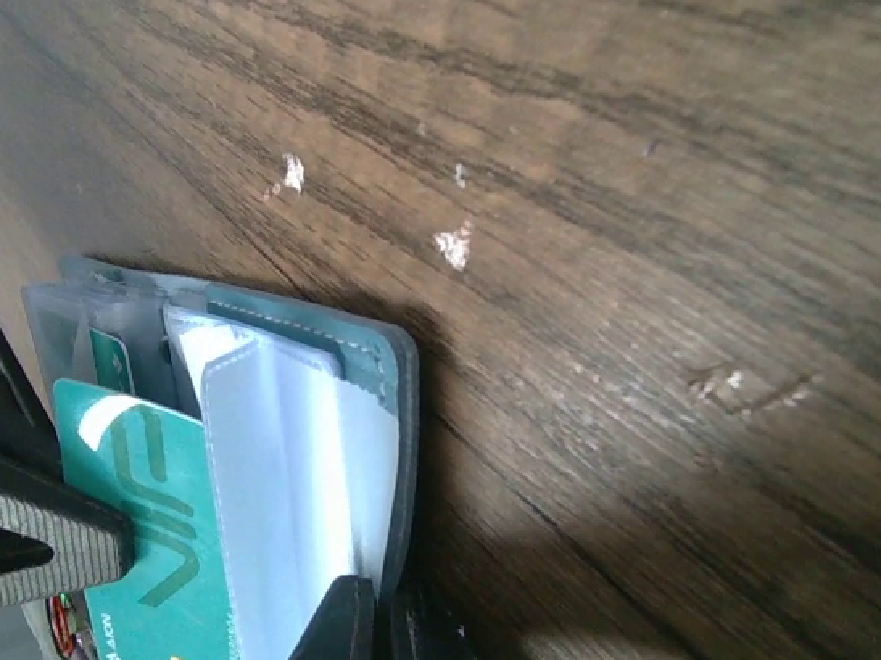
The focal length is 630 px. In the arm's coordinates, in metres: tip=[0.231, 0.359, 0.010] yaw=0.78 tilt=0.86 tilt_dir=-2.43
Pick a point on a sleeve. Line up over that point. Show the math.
Sleeve: at (298, 467)
Going straight down, the gripper lands at: (384, 613)
Offset right in the image ≈ -0.018 m
Offset up in the image ≈ 0.019 m
Image right, in the arm's axes = (cos(yaw), sin(yaw)) = (cos(0.78), sin(0.78)) = (0.711, 0.703)
Image up, in the arm's axes = (-sin(yaw), cos(yaw)) = (-0.703, 0.711)
Move = offset right × image right + offset up × image up = -0.018 × (0.711, 0.703) + 0.019 × (-0.703, 0.711) = (-0.026, 0.001) m
Goal = tip + move = (0.231, 0.359) + (-0.026, 0.001) = (0.205, 0.360) m
Distance to move = √((-0.026)² + 0.001²) = 0.026 m
Lined up before the move (within 0.02 m)? 0.026 ≥ 0.02, so no
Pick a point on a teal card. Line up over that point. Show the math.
Teal card: at (160, 548)
Going straight down, the gripper lands at: (384, 613)
Offset right in the image ≈ -0.059 m
Offset up in the image ≈ -0.015 m, ignoring height (the point only appears above the landing spot because of the viewpoint)
Image right, in the arm's axes = (cos(yaw), sin(yaw)) = (cos(0.78), sin(0.78)) = (0.711, 0.703)
Image up, in the arm's axes = (-sin(yaw), cos(yaw)) = (-0.703, 0.711)
Move = offset right × image right + offset up × image up = -0.059 × (0.711, 0.703) + (-0.015) × (-0.703, 0.711) = (-0.031, -0.052) m
Goal = tip + move = (0.231, 0.359) + (-0.031, -0.052) = (0.200, 0.307) m
Distance to move = √((-0.031)² + (-0.052)²) = 0.061 m
Lined up before the move (within 0.02 m)? 0.061 ≥ 0.02, so no
